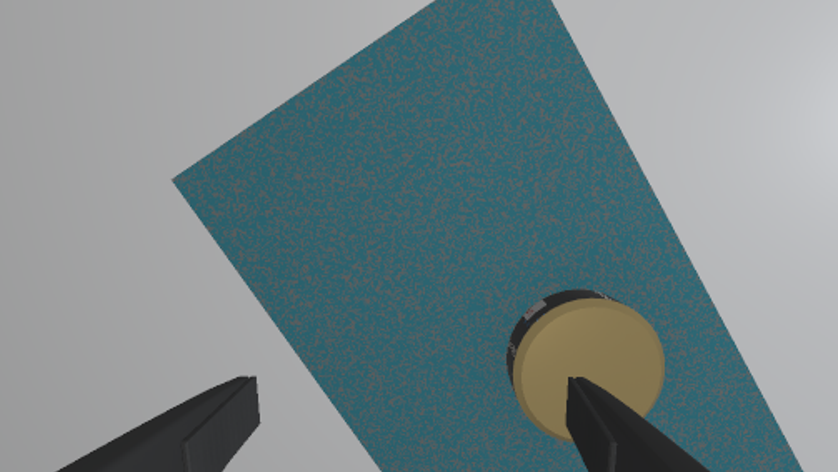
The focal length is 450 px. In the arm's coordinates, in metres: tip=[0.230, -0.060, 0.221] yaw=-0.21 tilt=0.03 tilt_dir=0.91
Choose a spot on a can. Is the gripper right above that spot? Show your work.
Can: at (582, 349)
Spot straight below the gripper: (429, 292)
Error right in the picture ≈ 0.083 m
Error up in the picture ≈ -0.024 m
Picture right, in the arm's axes = (cos(yaw), sin(yaw)) = (cos(-0.21), sin(-0.21)) = (0.978, -0.208)
Picture up, in the arm's axes = (-sin(yaw), cos(yaw)) = (0.208, 0.978)
Move = error right · picture right + error up · picture up = 0.083 · (0.978, -0.208) + (-0.024) · (0.208, 0.978) = (0.076, -0.041) m
Target = tip + move = (0.230, -0.060) + (0.076, -0.041) = (0.306, -0.101) m
Distance to move = √(0.076² + (-0.041)²) = 0.086 m
Lined up (within 0.02 m)? 0.086 ≥ 0.02, so no
